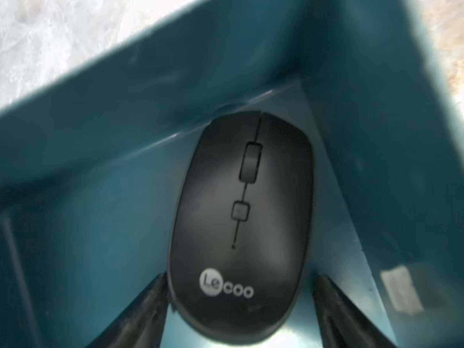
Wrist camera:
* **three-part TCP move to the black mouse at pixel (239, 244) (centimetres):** 0.3 left, then 2.8 up, then 0.3 back
